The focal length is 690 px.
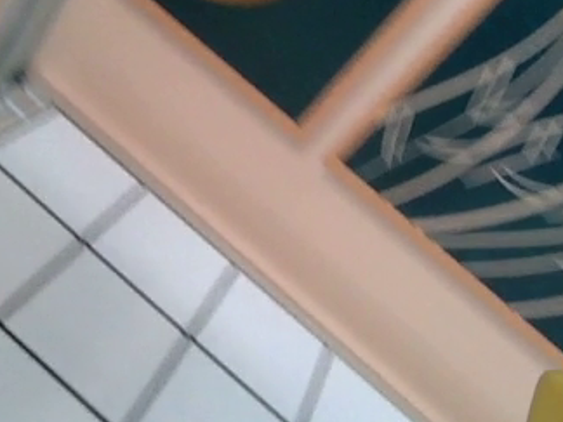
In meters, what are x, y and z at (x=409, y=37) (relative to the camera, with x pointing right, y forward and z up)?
(0.090, 0.497, 0.124)

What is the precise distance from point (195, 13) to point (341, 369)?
1.000ft

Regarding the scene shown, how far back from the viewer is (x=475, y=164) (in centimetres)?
52.3

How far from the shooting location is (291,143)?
553 mm

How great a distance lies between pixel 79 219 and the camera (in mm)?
487

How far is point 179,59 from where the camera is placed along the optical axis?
1.799 feet

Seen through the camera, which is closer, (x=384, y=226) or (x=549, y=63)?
(x=549, y=63)

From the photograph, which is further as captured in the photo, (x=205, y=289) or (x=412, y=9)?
(x=205, y=289)

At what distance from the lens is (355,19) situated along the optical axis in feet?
1.644

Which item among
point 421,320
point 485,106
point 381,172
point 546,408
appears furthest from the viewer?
point 421,320

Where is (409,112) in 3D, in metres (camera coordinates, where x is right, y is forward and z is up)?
(0.093, 0.519, 0.074)

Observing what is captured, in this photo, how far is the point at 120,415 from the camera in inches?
15.99

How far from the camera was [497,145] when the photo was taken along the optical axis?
0.512 meters

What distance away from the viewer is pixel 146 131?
58.2cm

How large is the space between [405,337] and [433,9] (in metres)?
0.267

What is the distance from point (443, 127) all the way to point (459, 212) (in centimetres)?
6.8

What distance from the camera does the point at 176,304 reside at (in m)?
0.496

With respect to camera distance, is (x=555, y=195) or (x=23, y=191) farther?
(x=555, y=195)

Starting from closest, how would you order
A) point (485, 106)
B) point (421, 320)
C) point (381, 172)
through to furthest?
point (485, 106) < point (381, 172) < point (421, 320)

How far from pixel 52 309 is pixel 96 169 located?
0.490ft

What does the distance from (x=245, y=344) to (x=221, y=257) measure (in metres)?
0.080

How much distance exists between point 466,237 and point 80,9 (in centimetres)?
35.9

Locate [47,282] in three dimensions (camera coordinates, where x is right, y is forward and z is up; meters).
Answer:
(-0.151, 0.433, -0.046)
